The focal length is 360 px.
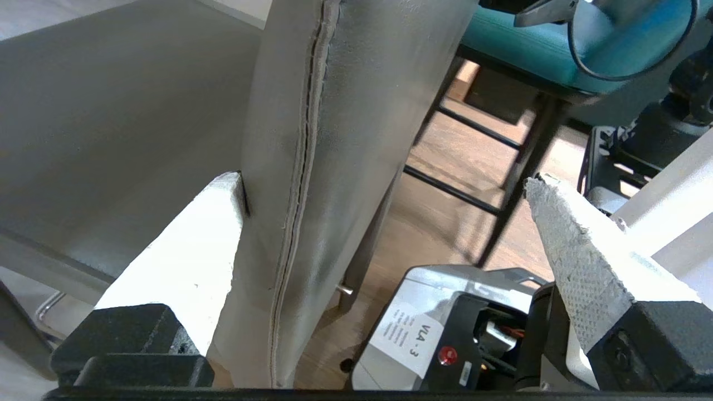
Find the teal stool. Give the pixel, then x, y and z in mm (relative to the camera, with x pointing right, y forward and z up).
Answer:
(518,44), at (296, 657, 295)

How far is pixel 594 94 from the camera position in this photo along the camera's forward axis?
67.0cm

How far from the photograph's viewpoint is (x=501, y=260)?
112.6cm

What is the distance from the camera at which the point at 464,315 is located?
64.5 centimetres

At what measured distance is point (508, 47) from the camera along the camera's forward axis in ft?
2.165

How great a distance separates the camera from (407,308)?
66.0cm

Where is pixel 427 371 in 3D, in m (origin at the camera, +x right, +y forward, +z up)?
(0.115, 0.589, -0.271)

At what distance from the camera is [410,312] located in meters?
0.654

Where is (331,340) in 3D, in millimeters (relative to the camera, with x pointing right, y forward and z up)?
(-57, 816, -305)

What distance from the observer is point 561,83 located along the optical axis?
0.659m

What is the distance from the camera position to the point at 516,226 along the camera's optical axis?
1.250m
